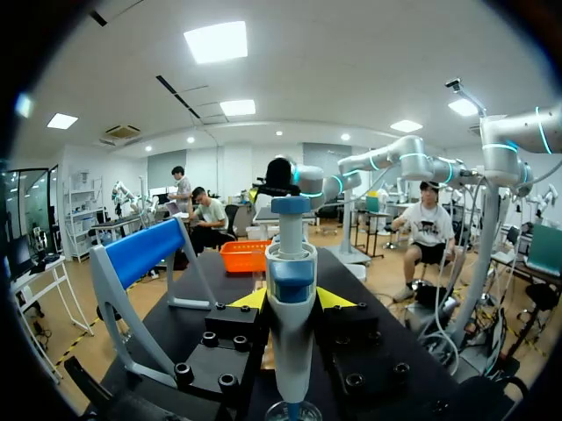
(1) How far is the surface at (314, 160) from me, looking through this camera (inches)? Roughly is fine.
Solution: 220
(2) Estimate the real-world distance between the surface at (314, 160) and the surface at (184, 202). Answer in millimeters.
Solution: 4081
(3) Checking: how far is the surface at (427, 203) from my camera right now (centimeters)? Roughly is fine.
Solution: 132
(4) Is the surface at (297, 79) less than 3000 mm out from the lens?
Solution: Yep
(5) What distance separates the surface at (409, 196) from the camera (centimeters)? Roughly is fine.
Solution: 442
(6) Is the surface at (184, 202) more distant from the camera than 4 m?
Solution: Nope
